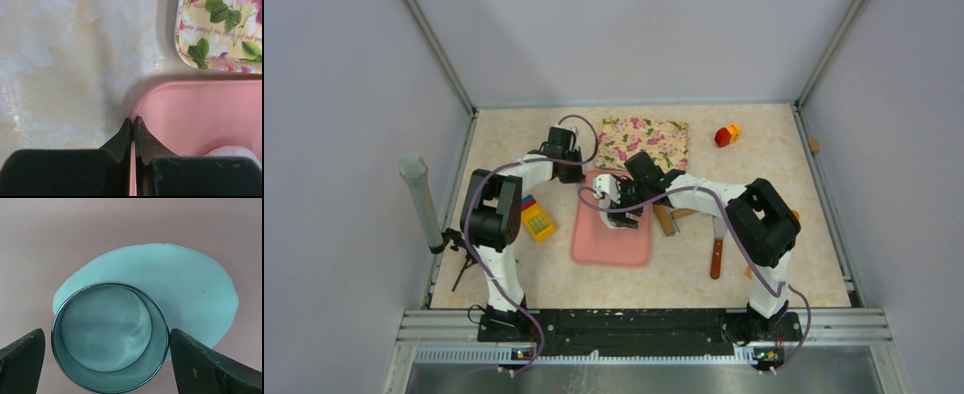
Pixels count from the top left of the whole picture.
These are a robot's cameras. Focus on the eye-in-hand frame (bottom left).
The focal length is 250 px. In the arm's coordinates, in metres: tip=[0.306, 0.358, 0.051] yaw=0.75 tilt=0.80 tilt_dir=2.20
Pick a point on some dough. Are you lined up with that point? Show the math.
Dough: pixel (190, 294)
Spot straight below the gripper: (103, 328)
Gap right in the image: about 0.061 m
Gap up in the image: about 0.024 m
Image right, in the arm's axes = (cos(yaw), sin(yaw)) = (cos(0.75), sin(0.75)) = (0.732, 0.682)
Image up, in the arm's axes = (-sin(yaw), cos(yaw)) = (-0.682, 0.732)
Move = gap right * image right + gap up * image up = 0.061 * (0.732, 0.682) + 0.024 * (-0.682, 0.732) = (0.028, 0.059) m
Goal = tip + move = (0.306, 0.358) + (0.028, 0.059) = (0.334, 0.417) m
Length of the move = sqrt(0.028^2 + 0.059^2) = 0.065 m
Lined up (within 0.02 m)? 0.065 >= 0.02, so no
